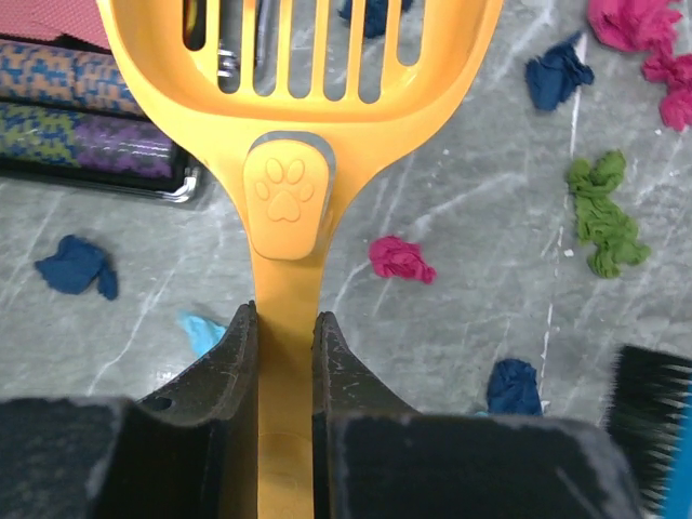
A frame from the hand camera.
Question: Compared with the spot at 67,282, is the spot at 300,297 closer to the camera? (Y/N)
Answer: Y

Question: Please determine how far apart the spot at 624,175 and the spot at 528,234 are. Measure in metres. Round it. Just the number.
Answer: 0.09

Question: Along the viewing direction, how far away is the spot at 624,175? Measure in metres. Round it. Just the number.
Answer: 0.39

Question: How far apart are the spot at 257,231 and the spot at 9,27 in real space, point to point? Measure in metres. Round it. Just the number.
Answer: 0.35

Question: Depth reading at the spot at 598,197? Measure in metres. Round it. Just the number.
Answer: 0.38

